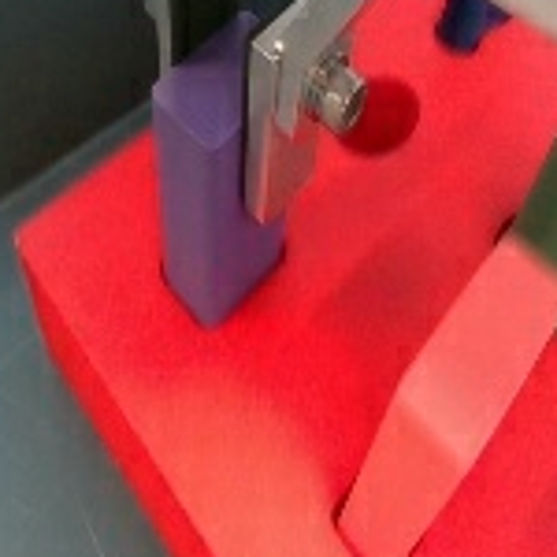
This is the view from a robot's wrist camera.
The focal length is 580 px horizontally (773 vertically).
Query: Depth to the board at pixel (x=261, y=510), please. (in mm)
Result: 142
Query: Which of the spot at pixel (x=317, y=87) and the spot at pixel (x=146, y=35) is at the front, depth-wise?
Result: spot at pixel (x=317, y=87)
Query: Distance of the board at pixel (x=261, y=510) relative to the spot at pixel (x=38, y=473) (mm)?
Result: 90
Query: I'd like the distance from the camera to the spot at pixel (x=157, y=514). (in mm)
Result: 169
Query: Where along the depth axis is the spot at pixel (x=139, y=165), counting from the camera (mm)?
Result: 189
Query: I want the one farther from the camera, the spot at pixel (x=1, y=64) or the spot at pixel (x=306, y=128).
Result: spot at pixel (x=1, y=64)
